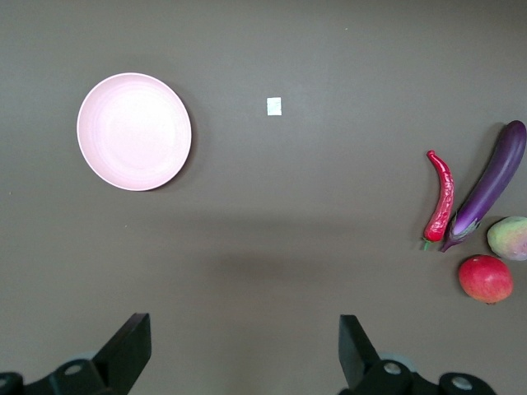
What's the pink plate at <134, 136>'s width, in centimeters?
19.9 centimeters

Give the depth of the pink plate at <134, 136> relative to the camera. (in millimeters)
566 millimeters

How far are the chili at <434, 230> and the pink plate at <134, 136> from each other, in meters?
0.551 meters

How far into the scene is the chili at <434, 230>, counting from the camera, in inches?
21.6 inches

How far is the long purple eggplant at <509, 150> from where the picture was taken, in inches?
20.1 inches

